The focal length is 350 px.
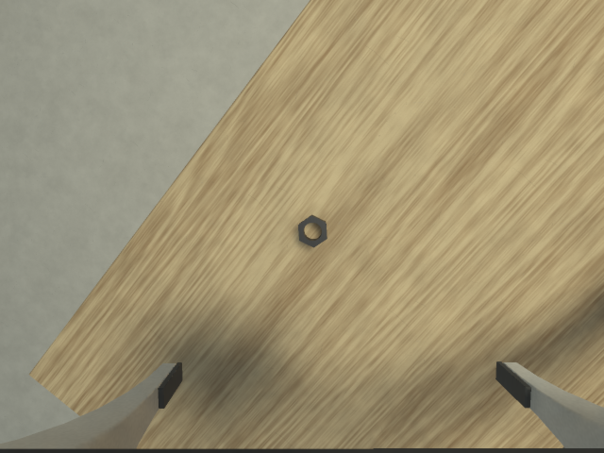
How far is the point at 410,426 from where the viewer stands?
16.87 inches

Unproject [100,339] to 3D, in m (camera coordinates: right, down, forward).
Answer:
(-0.258, 0.145, 0.447)

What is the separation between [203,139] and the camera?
1.189 meters

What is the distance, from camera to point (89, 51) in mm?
1188

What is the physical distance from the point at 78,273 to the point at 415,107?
1324 mm

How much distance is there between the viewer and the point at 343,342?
42.4 centimetres

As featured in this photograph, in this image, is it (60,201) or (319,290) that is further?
(60,201)

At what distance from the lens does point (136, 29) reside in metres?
1.169

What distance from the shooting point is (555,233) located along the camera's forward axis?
0.394 m

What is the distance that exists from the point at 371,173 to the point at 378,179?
0.038 feet

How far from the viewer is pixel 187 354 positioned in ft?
1.444

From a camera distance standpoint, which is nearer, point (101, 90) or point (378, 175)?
point (378, 175)

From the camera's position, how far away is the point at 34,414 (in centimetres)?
134.1

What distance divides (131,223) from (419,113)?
1128 mm

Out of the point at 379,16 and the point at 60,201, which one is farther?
the point at 60,201

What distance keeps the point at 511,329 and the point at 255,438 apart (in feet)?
1.120

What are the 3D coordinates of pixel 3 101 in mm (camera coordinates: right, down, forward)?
(-1052, -440, 1227)
